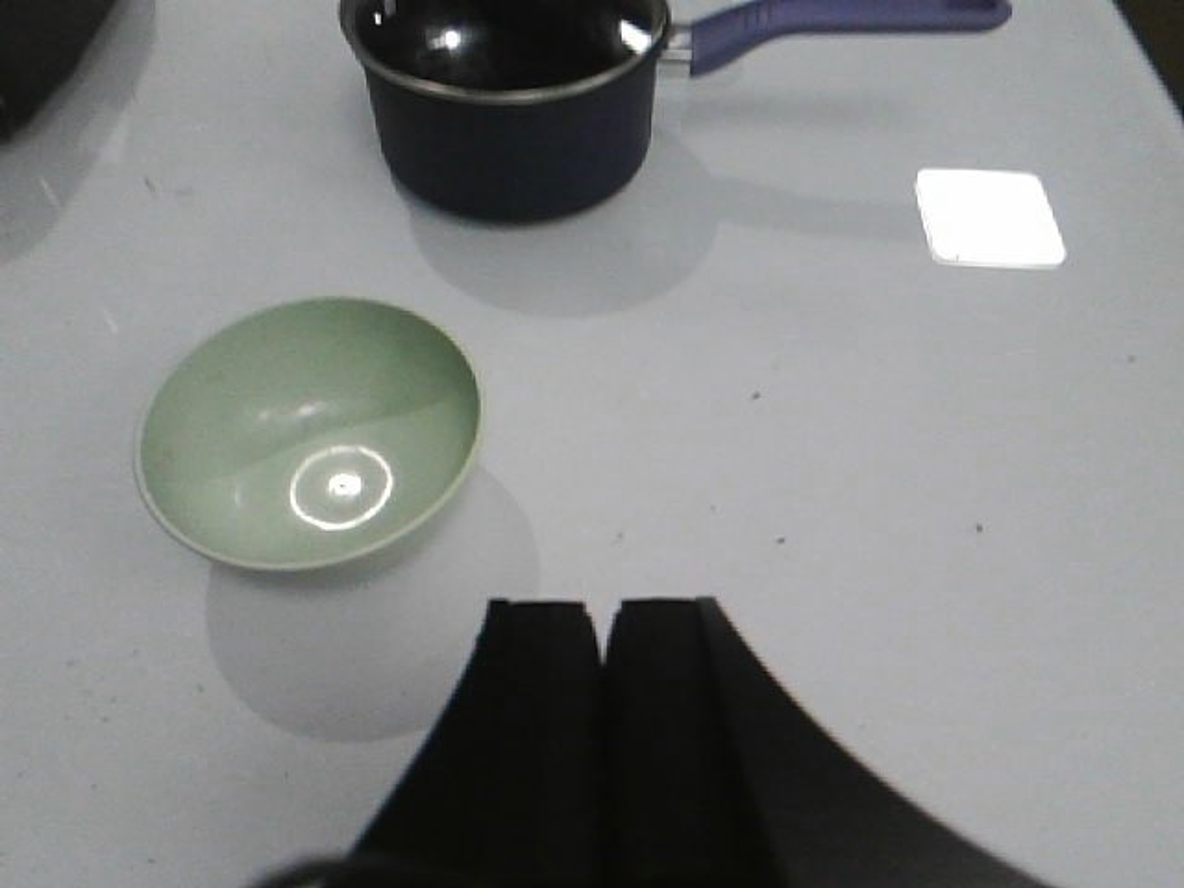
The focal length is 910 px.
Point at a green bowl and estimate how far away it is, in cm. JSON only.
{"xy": [315, 430], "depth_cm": 43.5}
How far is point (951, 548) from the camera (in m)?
0.403
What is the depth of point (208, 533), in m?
0.386
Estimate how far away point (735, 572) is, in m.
0.393
